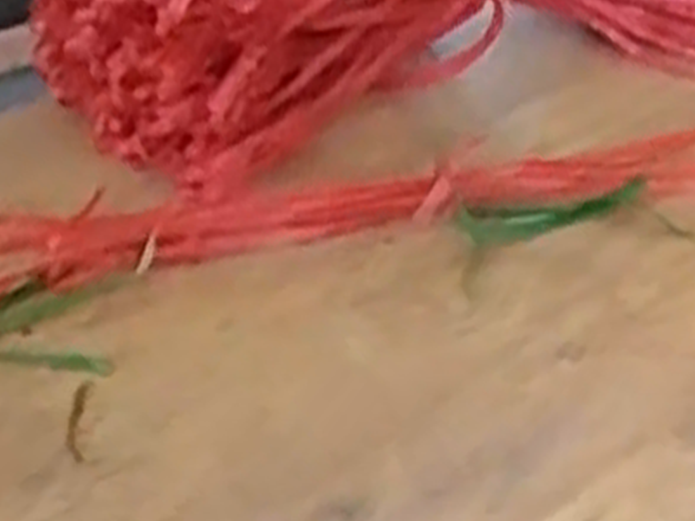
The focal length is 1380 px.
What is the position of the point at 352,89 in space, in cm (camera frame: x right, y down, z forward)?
(0.2, -7.4, 59.4)

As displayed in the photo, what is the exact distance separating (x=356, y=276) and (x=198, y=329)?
2.49 inches

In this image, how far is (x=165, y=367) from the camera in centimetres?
47.5

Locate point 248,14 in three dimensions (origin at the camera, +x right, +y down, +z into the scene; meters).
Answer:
(-0.038, -0.095, 0.536)

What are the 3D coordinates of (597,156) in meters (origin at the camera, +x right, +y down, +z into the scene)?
(0.104, -0.043, 0.570)

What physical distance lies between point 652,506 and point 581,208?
162 mm

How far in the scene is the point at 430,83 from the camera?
0.634 m

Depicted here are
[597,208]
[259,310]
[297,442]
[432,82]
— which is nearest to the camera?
[297,442]

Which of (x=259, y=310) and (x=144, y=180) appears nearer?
(x=259, y=310)

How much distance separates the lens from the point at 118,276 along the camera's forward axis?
0.508 meters

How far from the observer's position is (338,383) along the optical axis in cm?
45.4

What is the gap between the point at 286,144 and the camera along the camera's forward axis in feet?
1.882

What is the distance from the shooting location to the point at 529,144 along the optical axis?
0.579m

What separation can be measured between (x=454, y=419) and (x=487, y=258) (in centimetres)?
9.7

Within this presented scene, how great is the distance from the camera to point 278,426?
0.443 m

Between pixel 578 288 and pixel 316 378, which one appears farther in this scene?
pixel 578 288

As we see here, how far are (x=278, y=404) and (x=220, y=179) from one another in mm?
133

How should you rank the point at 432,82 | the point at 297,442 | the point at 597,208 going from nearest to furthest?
the point at 297,442 → the point at 597,208 → the point at 432,82

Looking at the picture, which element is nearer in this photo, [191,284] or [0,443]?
[0,443]

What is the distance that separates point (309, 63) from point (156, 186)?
0.082 metres

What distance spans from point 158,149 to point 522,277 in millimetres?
152

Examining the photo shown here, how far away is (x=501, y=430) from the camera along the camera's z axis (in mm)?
439

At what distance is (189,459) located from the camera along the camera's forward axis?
441 millimetres
